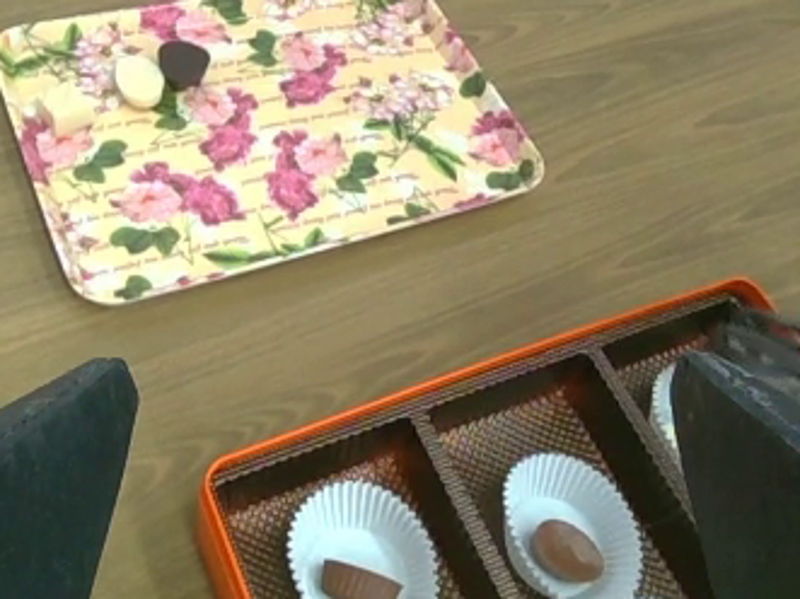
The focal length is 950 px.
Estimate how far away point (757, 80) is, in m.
0.722
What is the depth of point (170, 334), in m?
0.492
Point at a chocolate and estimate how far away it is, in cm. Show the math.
Position in the image: (559, 544)
Opposite edges: (535, 531), (601, 575)
Apparent size = √((601 - 535)² + (575 - 531)²) = 79 px
Physical size ≈ 3.7 cm
Depth = focal length · physical size / apparent size = 950 · 3.7 / 79 = 44.5 cm
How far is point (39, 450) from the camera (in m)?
0.114
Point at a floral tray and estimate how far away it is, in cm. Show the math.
Position in the image: (344, 121)
Opposite edges: (29, 175), (473, 58)
Apparent size = √((473 - 29)² + (175 - 58)²) = 459 px
Physical size ≈ 29.7 cm
Depth = focal length · physical size / apparent size = 950 · 29.7 / 459 = 61.5 cm
